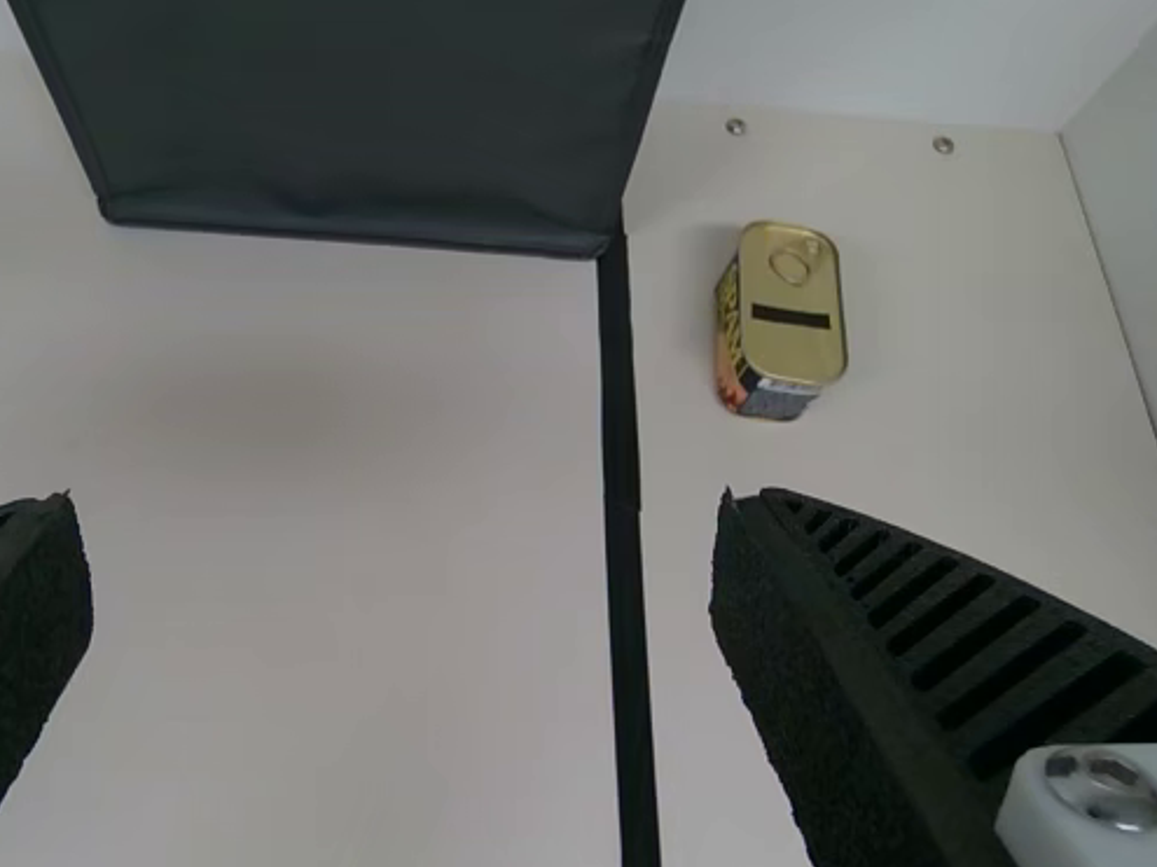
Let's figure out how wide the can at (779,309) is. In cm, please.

6.5

